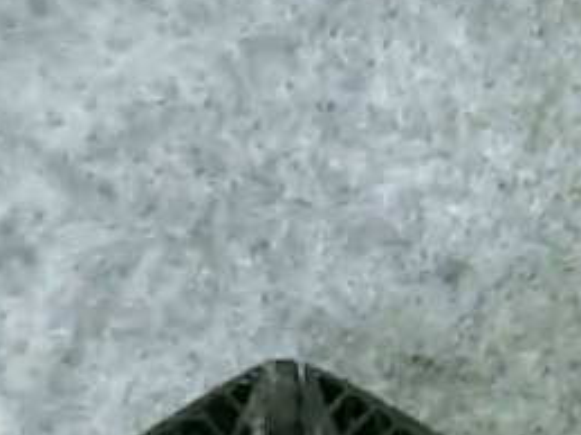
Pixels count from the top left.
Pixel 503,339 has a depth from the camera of 138 mm.
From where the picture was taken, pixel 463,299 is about 137 mm away.
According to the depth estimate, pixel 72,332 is 134 mm from the camera.
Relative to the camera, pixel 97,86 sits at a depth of 132 mm.
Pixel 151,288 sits 134 mm from the camera.
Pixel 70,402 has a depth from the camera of 134 mm.
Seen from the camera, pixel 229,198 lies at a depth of 134 mm.
